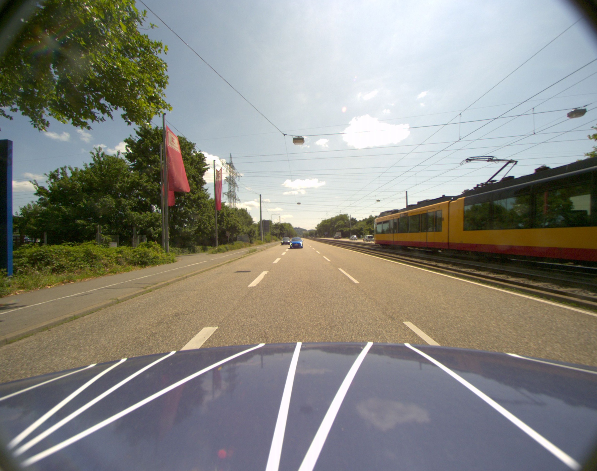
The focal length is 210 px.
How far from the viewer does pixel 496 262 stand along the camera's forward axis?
31.0 ft

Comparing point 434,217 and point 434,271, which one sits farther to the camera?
point 434,217

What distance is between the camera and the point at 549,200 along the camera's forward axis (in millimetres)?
9322

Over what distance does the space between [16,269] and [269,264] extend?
9887 mm

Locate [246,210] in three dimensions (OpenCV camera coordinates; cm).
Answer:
(-1507, -765, 5950)

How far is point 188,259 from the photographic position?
52.5 feet

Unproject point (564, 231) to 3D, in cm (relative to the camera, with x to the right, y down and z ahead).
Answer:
(870, -21, 689)

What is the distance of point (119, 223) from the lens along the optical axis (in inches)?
734

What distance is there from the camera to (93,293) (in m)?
6.50

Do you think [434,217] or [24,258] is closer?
[24,258]

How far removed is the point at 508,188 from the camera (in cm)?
891

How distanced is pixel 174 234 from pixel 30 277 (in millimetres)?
15085

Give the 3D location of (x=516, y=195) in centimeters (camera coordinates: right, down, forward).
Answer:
(864, -167, 836)

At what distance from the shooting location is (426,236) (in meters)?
14.3

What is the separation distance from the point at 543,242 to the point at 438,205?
240 inches

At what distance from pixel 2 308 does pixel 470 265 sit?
53.6ft

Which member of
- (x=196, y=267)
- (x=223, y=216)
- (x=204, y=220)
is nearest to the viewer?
(x=196, y=267)

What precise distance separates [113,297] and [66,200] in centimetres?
1852

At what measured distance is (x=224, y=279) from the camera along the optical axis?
8.68 metres

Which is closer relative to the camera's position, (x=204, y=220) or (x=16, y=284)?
(x=16, y=284)

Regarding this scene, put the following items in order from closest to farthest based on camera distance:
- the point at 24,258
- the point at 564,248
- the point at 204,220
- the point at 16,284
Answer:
the point at 564,248, the point at 16,284, the point at 24,258, the point at 204,220

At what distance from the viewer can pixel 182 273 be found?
9832 mm

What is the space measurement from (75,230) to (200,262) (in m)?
12.0
